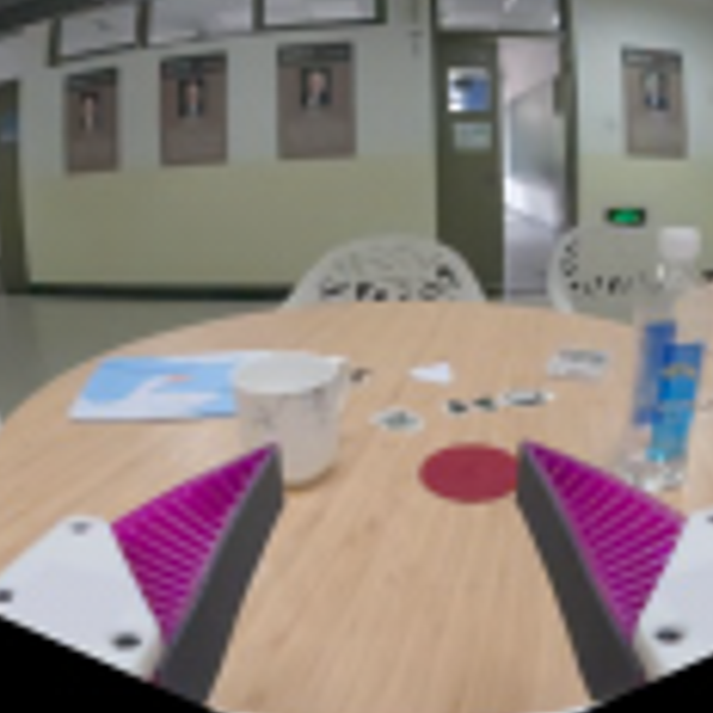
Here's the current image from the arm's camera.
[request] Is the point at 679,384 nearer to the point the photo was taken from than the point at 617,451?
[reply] Yes
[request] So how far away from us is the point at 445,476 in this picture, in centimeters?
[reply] 46.0 cm
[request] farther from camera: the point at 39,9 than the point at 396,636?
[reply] Yes
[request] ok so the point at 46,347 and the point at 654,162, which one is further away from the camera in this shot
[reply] The point at 654,162
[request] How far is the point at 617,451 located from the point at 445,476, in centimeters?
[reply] 16.5 cm
